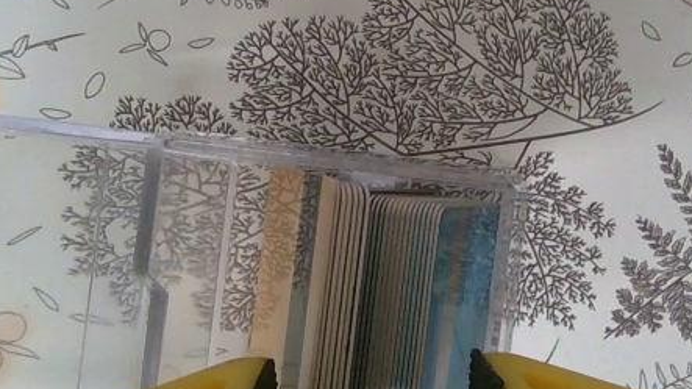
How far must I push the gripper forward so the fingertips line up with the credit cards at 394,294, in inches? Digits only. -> 1.8
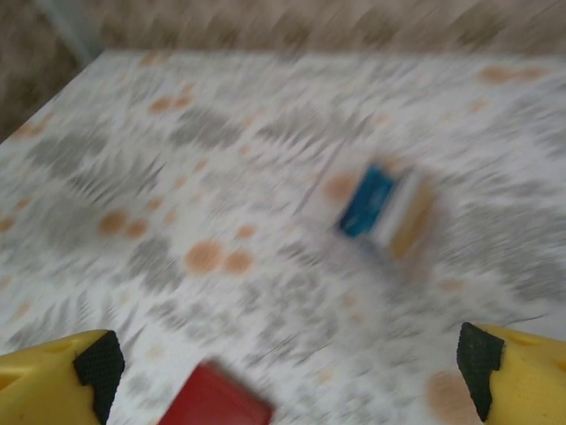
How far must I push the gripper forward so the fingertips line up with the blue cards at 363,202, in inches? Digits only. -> 8.2
